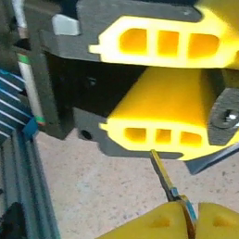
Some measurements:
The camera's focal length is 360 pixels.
Prompt: Looking at this photo, what's the depth of the rail at [19, 169], in centimeters? Round it. Tell me briefly.
Response: Around 65 cm.

Prompt: distance camera pixel [8, 45]
[centimeters] Round it. Tell me briefly.
Response: 15 cm.

Prompt: Which is the closer of the two, the padlock at [229, 115] or pixel [102, 193]? Answer in a sentence.
Response: That would be the padlock at [229, 115].

